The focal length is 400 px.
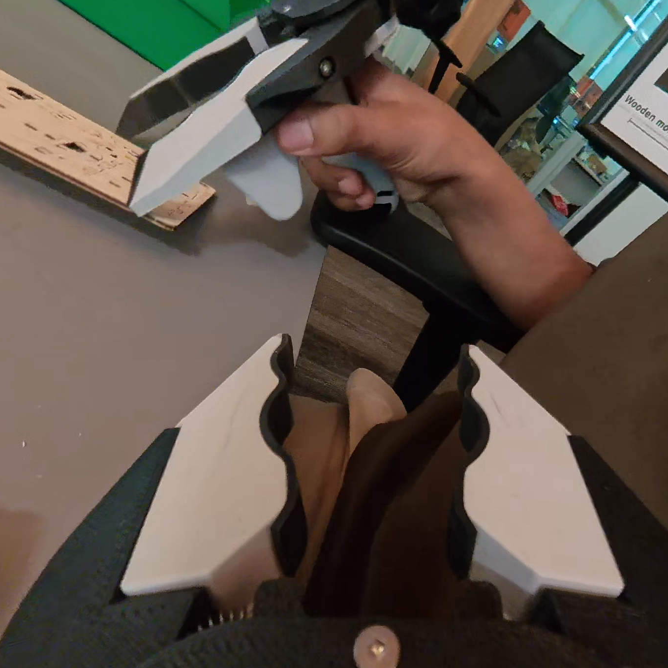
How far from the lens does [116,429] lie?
0.15m

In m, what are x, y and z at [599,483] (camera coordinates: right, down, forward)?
(0.053, 0.030, 0.069)

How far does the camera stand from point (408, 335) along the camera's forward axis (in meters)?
1.69

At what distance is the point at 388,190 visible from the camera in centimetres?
27.4

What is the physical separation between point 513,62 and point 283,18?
2.08 m

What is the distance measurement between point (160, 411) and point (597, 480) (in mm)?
150

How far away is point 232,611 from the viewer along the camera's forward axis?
0.207 ft

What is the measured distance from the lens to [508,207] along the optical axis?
0.27m

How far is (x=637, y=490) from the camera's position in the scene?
0.411ft

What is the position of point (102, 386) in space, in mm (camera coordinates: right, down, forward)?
(-84, 22, 158)

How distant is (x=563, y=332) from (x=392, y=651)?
8.41 inches

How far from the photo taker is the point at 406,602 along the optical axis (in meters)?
0.14

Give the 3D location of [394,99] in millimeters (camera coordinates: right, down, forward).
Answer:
(36, -124, 228)

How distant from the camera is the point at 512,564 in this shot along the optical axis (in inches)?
2.26

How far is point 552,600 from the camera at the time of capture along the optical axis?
0.172 ft

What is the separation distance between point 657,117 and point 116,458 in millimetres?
739
